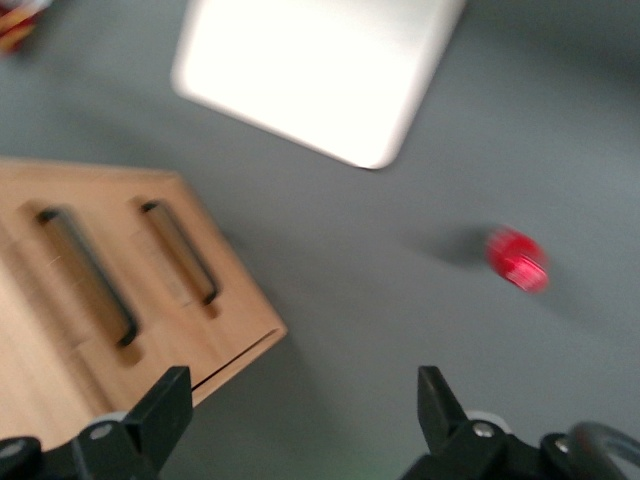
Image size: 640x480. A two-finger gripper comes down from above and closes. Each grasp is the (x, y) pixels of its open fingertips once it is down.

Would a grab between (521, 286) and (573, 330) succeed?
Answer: No

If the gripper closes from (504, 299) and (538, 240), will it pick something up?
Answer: Yes

